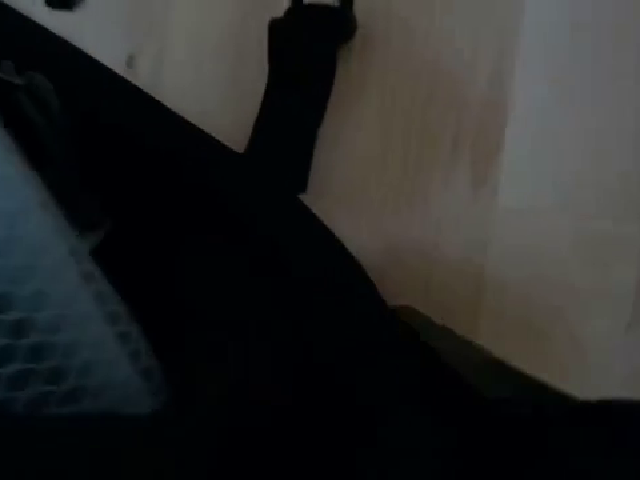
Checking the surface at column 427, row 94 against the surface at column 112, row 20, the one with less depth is the surface at column 427, row 94.
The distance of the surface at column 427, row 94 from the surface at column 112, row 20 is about 13 cm.
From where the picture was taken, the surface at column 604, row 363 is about 14 cm away.
